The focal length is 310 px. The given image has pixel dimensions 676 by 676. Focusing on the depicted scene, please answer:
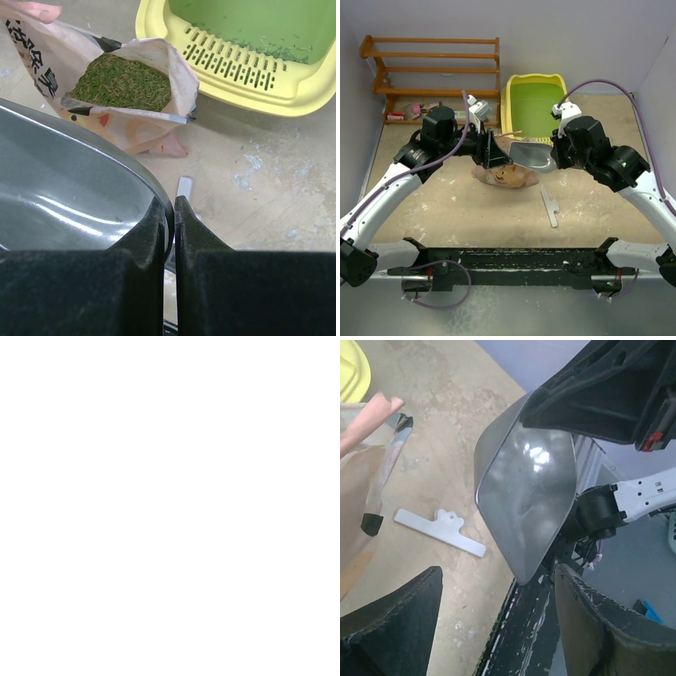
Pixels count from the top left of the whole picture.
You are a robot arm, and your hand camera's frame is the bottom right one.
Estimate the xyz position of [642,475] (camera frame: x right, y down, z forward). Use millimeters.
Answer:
(356, -88, 807)

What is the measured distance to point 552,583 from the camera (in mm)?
558

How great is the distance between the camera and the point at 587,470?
0.74m

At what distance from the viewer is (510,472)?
204 millimetres

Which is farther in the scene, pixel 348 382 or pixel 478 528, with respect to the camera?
pixel 478 528

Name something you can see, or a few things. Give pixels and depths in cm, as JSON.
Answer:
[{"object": "scoop", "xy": [526, 500], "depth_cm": 20.7}]

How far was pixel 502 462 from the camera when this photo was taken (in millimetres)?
197

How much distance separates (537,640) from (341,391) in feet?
1.47

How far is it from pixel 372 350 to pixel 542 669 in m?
0.59

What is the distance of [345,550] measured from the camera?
0.20m

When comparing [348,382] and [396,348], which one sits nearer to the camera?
[348,382]

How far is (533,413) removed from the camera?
0.697 ft

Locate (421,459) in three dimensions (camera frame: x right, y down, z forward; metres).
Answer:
(-0.138, -0.078, 0.495)

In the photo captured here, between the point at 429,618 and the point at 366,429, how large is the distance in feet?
0.27

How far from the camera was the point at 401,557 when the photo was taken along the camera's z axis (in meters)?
0.42

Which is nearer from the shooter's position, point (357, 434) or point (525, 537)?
point (357, 434)

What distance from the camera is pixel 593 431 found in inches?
8.63

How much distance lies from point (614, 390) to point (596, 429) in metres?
0.03
